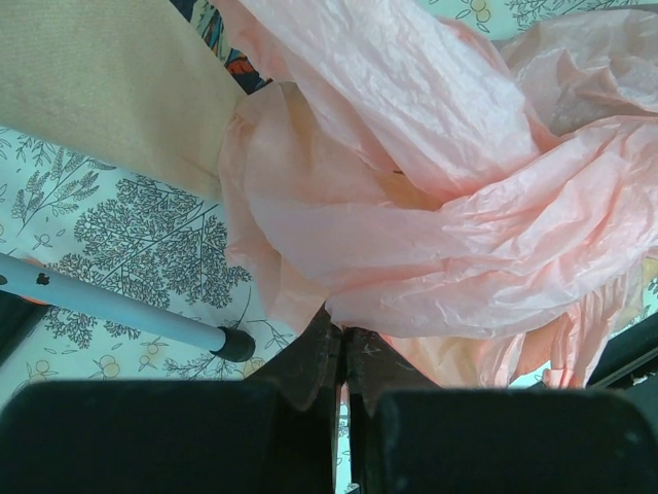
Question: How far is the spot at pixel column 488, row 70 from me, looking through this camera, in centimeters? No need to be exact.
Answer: 14

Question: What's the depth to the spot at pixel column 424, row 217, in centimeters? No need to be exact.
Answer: 13

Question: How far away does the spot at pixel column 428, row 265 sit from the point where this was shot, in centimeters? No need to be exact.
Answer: 13

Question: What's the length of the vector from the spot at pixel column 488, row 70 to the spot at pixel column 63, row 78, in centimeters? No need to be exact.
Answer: 12

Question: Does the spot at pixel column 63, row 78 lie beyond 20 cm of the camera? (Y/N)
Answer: N

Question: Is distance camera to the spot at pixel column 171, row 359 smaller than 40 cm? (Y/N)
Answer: Y

